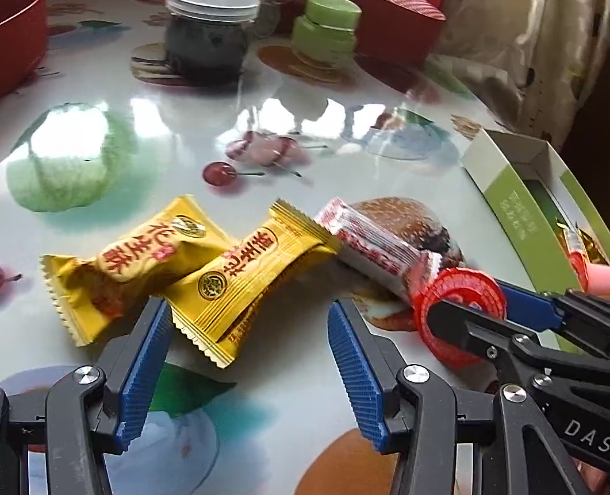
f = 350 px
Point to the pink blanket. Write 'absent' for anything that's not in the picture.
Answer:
absent
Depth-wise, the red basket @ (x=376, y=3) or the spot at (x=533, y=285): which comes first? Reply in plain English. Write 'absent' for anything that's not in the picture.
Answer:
The spot at (x=533, y=285), I think.
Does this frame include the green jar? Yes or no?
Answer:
Yes
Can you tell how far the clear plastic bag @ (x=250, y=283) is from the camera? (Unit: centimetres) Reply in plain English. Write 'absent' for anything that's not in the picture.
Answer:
absent
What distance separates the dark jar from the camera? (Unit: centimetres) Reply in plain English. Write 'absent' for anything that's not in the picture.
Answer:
Its depth is about 20.7 centimetres.
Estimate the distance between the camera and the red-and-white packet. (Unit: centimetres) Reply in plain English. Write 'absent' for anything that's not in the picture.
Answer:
Maybe 16.6 centimetres.
